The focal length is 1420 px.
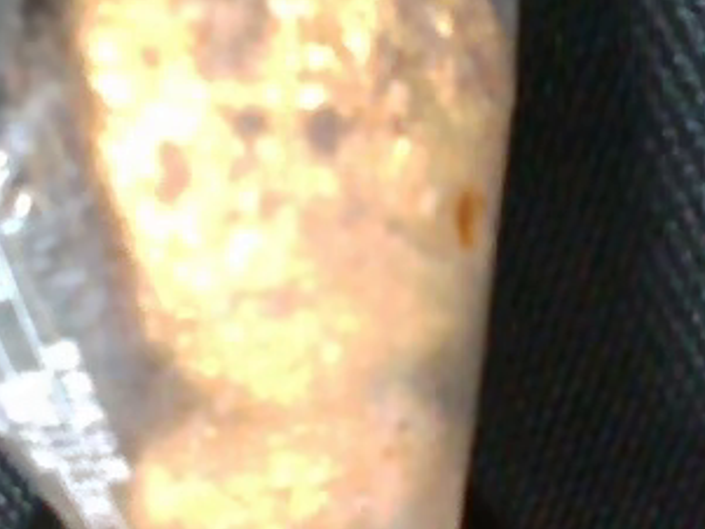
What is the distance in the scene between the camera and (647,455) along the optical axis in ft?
0.473

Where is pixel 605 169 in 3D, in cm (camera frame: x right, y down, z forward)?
(2.3, -0.9, 13.2)

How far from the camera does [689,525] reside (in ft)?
0.483

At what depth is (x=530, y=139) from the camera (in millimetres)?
131

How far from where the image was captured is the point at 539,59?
128mm

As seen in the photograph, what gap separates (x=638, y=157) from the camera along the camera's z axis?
13.1 centimetres

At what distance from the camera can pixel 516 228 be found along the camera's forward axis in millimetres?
134

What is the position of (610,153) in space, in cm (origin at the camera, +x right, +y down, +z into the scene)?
(2.3, -1.0, 13.1)

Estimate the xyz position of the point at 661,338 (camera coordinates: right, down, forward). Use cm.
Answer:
(2.9, 0.7, 13.9)

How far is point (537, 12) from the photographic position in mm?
126

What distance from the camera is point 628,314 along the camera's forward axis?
5.43 inches

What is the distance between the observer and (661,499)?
0.146 metres
